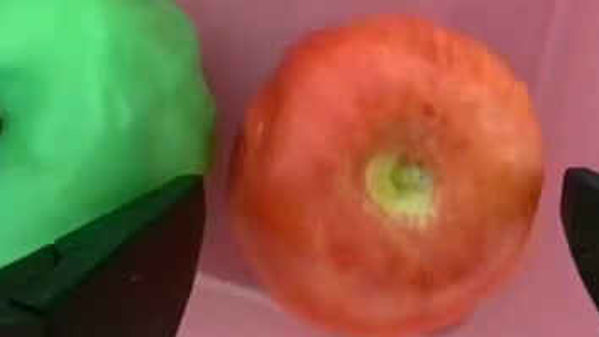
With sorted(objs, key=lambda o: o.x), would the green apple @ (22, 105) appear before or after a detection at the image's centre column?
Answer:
Before
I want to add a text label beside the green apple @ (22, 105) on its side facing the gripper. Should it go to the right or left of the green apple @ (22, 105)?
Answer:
Right
